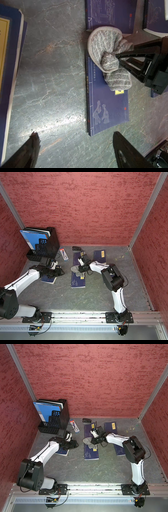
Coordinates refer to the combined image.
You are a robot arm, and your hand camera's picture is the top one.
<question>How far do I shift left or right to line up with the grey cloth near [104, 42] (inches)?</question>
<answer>Lining my fingers up with the grey cloth near [104, 42] takes a sideways move of 2.4 in to the right.</answer>
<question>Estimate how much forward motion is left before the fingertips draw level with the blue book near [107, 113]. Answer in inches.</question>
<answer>The remaining forward travel before the fingers are even with the blue book near [107, 113] is 4.8 in.</answer>
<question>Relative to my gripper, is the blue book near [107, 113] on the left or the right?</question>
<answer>To reach the blue book near [107, 113], the hand has to go right.</answer>
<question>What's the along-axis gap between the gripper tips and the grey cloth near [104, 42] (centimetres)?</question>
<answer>To be level with the grey cloth near [104, 42], the gripper must still advance 15.7 cm.</answer>
